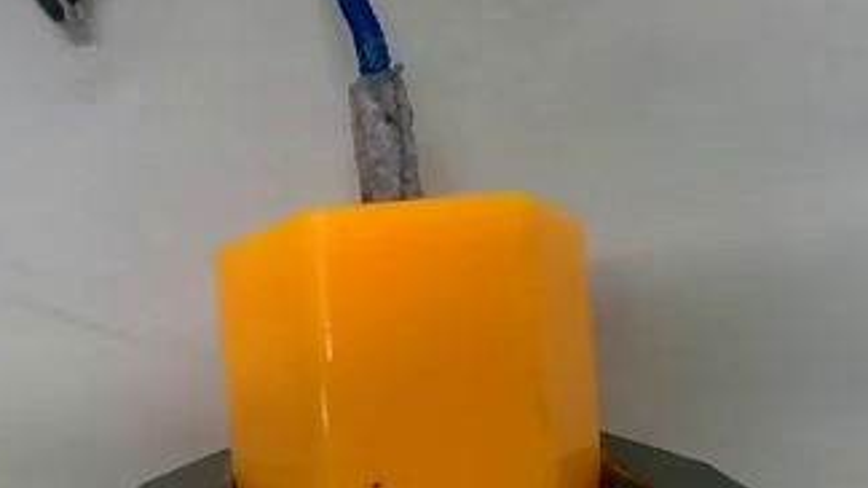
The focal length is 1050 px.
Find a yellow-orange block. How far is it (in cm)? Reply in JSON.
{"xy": [408, 352], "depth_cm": 7.9}
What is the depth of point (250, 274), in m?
0.089
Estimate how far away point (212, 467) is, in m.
0.094
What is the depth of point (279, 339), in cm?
8.6
